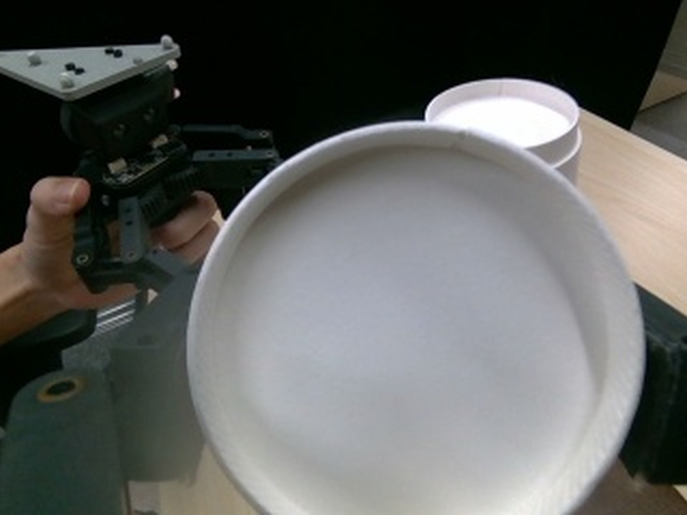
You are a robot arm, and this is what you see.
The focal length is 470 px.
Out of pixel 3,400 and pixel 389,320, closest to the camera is pixel 389,320.
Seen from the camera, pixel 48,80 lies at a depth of 21 centimetres.
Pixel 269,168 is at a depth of 26 centimetres.
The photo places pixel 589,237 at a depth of 7 centimetres.
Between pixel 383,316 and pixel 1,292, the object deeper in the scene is pixel 1,292.
